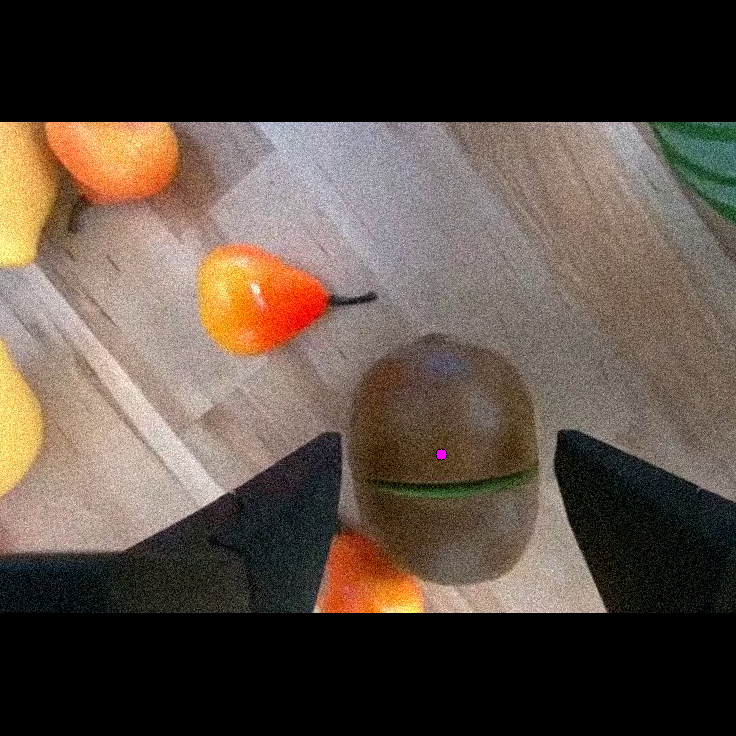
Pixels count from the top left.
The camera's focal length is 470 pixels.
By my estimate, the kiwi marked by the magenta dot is 109 mm from the camera.
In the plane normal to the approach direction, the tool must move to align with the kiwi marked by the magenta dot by 4 mm left and 2 mm down.
